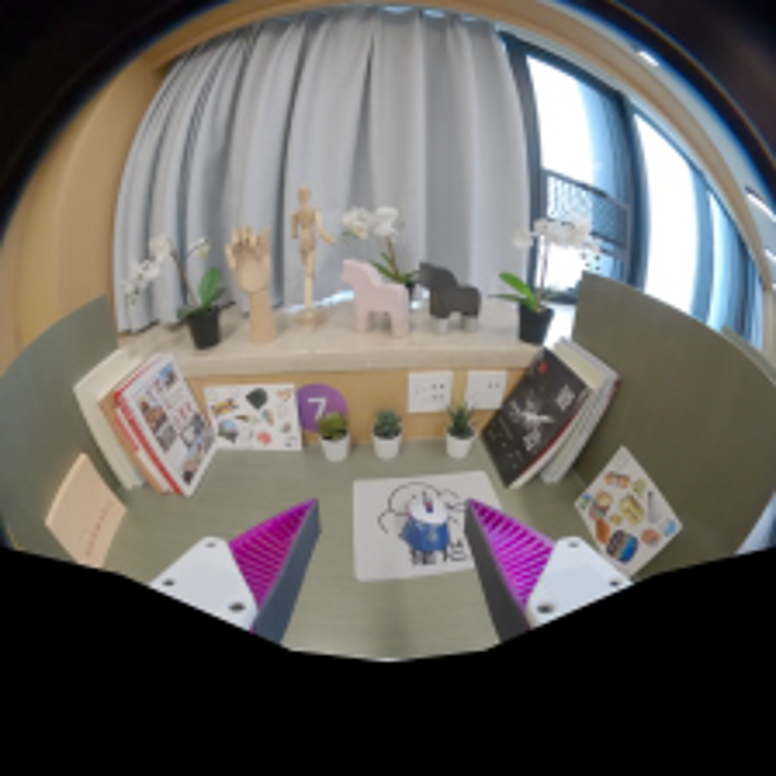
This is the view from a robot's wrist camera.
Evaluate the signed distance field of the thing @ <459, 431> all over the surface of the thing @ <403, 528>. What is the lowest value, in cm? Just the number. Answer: 5
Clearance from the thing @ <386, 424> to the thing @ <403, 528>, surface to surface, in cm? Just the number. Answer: 6
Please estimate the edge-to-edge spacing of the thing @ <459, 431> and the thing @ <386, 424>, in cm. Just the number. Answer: 9
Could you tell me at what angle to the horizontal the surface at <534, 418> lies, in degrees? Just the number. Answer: 65
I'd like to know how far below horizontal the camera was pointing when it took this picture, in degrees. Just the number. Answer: 30
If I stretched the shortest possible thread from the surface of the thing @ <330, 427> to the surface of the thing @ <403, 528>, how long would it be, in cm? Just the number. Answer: 7
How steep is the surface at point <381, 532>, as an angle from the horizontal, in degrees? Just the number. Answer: 0
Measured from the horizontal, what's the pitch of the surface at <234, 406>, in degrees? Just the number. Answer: 80
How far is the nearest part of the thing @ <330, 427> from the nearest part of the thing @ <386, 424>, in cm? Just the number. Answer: 5
